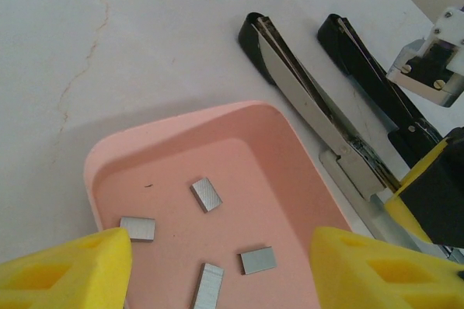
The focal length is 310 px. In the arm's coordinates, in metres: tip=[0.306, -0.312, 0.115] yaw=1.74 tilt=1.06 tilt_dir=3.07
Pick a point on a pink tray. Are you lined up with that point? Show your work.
Pink tray: pixel (141, 170)
Going straight down, the gripper lands at: (155, 277)
Offset right in the image ≈ -0.015 m
Offset up in the image ≈ 0.061 m
Image right, in the arm's axes = (cos(yaw), sin(yaw)) = (cos(1.74), sin(1.74)) = (-0.168, 0.986)
Image up, in the arm's axes = (-sin(yaw), cos(yaw)) = (-0.986, -0.168)
Move = offset right × image right + offset up × image up = -0.015 × (-0.168, 0.986) + 0.061 × (-0.986, -0.168) = (-0.058, -0.025) m
Target = tip + move = (0.306, -0.312) + (-0.058, -0.025) = (0.248, -0.337) m
Distance to move = √((-0.058)² + (-0.025)²) = 0.063 m
Lined up (within 0.02 m)? 0.063 ≥ 0.02, so no
